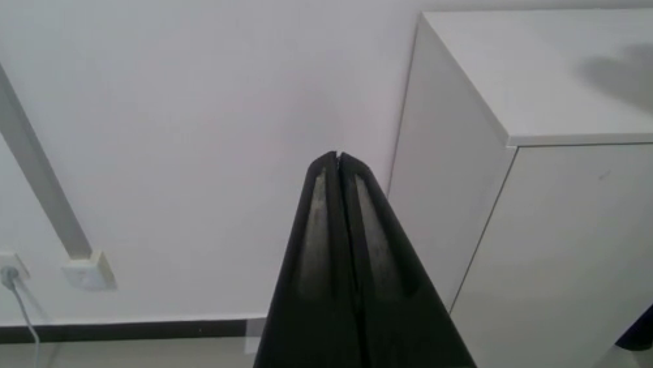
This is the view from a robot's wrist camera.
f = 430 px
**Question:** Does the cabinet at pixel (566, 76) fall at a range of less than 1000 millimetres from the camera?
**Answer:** yes

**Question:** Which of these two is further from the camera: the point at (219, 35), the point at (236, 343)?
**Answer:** the point at (236, 343)

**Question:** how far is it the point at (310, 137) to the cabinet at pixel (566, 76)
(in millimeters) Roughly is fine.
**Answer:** roughly 391 millimetres

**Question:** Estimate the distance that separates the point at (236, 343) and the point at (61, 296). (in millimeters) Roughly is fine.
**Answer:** roughly 434 millimetres

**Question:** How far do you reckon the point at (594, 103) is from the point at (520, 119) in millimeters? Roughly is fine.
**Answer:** roughly 89 millimetres

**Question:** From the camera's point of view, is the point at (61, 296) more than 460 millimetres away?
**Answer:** yes

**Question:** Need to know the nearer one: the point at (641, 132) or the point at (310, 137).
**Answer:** the point at (641, 132)

